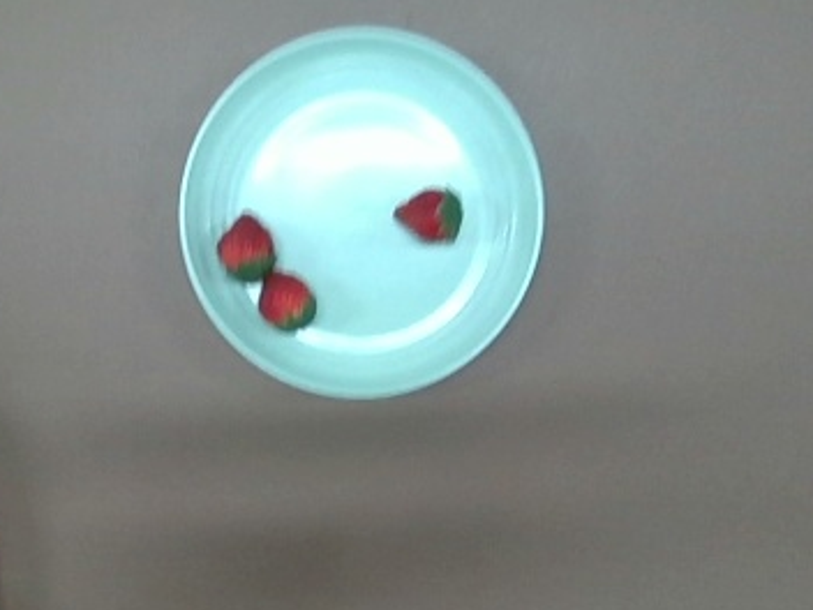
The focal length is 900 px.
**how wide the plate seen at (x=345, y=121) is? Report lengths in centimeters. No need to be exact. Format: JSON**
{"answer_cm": 20}

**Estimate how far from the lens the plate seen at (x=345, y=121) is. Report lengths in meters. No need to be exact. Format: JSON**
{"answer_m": 0.50}

